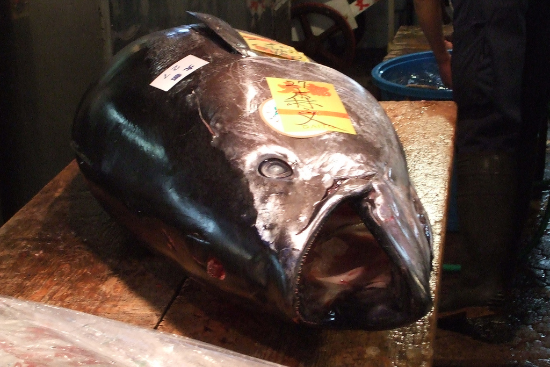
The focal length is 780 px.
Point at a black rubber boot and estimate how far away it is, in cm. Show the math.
Location: (484, 230)
Edges: (476, 306), (492, 153)
Size in pixels = sqrt((492 - 476)^2 + (306 - 153)^2) = 154 px
True size: about 35.2 cm
Depth = focal length * true size / size in pixels = 780 * 35.2 / 154 = 178.3 cm
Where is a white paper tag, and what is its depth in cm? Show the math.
Location: (178, 72)
Edges: (154, 86), (202, 59)
Size in pixels = sqrt((202 - 154)^2 + (86 - 59)^2) = 55 px
True size: about 8.4 cm
Depth = focal length * true size / size in pixels = 780 * 8.4 / 55 = 119.1 cm
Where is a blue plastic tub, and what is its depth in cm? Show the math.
Location: (410, 78)
Edges: (371, 73), (451, 90)
Size in pixels = sqrt((451 - 371)^2 + (90 - 73)^2) = 82 px
True size: about 25.6 cm
Depth = focal length * true size / size in pixels = 780 * 25.6 / 82 = 243.5 cm
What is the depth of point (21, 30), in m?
1.889
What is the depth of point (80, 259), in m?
1.276
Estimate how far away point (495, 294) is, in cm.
192.3
